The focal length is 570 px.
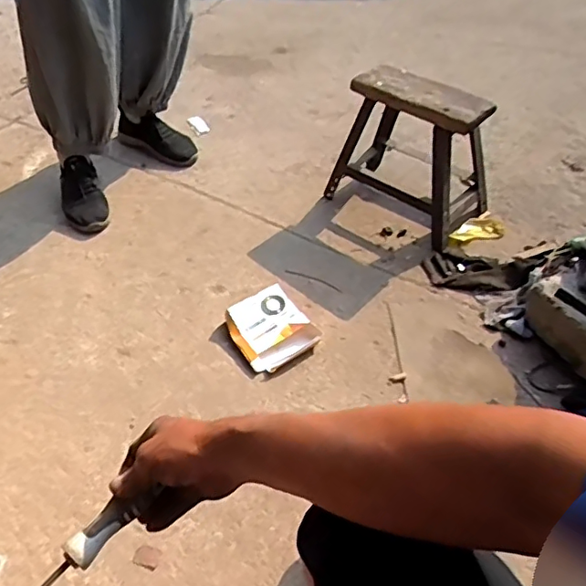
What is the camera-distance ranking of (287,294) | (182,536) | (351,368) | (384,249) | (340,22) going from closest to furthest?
(182,536)
(351,368)
(287,294)
(384,249)
(340,22)

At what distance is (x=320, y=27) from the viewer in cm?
163.5

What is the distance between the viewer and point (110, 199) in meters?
1.241

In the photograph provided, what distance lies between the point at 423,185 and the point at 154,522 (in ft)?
3.191

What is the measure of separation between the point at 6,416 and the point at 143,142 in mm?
683

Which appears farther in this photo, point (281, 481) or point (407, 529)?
point (281, 481)

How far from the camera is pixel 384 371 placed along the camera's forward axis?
3.123 ft

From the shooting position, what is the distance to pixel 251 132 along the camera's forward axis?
4.578ft

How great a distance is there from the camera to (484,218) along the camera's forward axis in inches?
46.70

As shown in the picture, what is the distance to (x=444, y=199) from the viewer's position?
3.593 ft

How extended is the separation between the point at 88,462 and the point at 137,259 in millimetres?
430

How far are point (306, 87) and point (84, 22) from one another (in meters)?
0.650

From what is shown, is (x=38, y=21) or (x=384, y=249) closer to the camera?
(x=38, y=21)

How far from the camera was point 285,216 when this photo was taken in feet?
3.993

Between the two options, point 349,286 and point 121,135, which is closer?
point 349,286

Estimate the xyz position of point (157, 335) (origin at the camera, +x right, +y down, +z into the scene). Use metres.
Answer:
(-0.237, 0.074, 1.005)

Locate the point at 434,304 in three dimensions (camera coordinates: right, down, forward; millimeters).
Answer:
(259, 21, 1045)

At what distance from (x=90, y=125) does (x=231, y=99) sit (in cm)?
49.9

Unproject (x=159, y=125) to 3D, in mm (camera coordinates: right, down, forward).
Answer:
(-308, -385, 1318)

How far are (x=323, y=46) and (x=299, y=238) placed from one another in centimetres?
73.7

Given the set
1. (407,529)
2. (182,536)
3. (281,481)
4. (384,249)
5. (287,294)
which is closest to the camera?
(407,529)

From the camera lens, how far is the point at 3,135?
1.381 m

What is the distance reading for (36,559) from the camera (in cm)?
75.0
